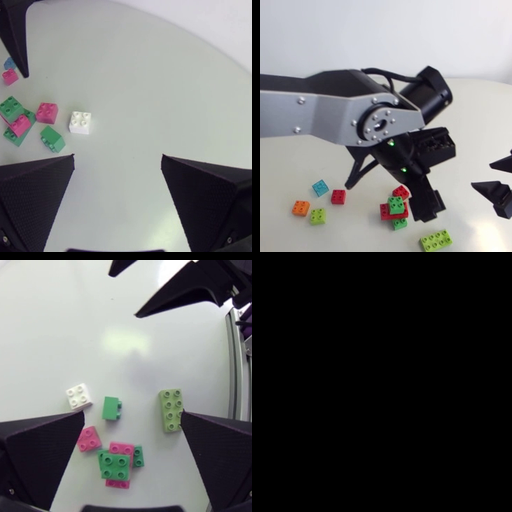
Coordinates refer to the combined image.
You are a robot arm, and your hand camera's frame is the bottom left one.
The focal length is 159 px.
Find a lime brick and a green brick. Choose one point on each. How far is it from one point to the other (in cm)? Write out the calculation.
Lime brick: at (171, 409), depth: about 22.3 cm
Green brick: at (116, 464), depth: about 15.8 cm
Offset in the image plane: about 9.1 cm
Depth offset = 22.3 - 15.8 = 6.5 cm
Total distance = sqrt(offset in the image plane^2 + depth offset^2) = sqrt(9.1^2 + 6.5^2) = 11.2 cm
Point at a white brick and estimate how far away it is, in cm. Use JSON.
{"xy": [78, 395], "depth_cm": 22.6}
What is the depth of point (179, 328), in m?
0.29
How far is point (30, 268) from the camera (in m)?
0.37
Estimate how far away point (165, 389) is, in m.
0.25
